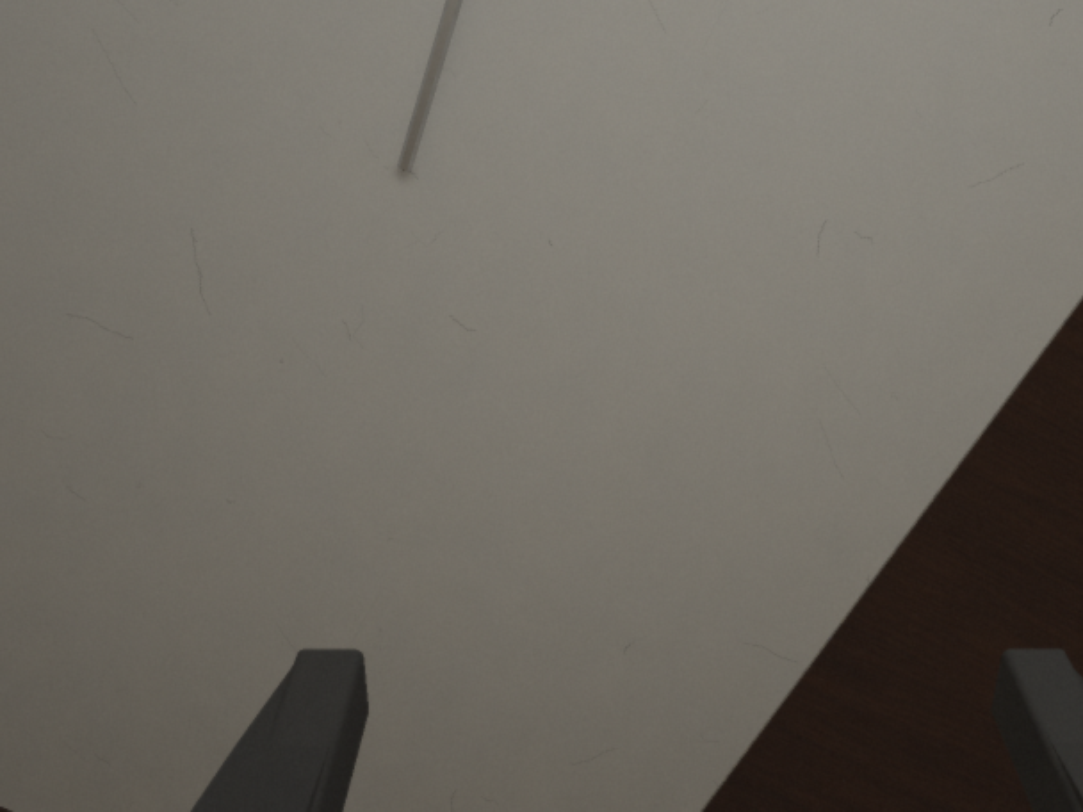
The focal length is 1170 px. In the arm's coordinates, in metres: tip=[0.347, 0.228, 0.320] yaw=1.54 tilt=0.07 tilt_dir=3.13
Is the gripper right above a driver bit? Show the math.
Driver bit: pixel (437, 56)
Spot straight below the gripper: (635, 179)
Offset right in the picture: about -0.064 m
Offset up in the picture: about 0.040 m
Picture right, in the arm's axes = (cos(yaw), sin(yaw)) = (cos(1.54), sin(1.54)) = (0.031, 1.000)
Picture up, in the arm's axes = (-sin(yaw), cos(yaw)) = (-1.000, 0.031)
Move = offset right * picture right + offset up * picture up = -0.064 * (0.031, 1.000) + 0.040 * (-1.000, 0.031) = (-0.042, -0.063) m
Goal = tip + move = (0.347, 0.228) + (-0.042, -0.063) = (0.305, 0.165) m
Length of the move = sqrt((-0.042)^2 + (-0.063)^2) = 0.076 m
Lined up (within 0.02 m)? 0.076 >= 0.02, so no
